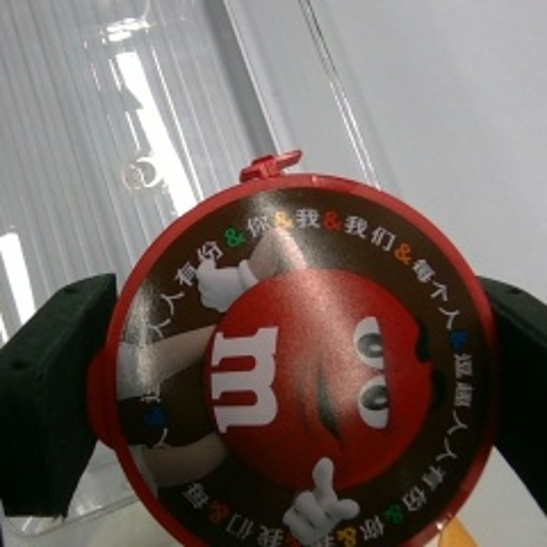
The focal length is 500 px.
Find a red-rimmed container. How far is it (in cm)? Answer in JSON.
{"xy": [295, 370], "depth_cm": 6.8}
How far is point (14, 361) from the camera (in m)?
0.064
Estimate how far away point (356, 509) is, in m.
0.070
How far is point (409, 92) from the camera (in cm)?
28.7
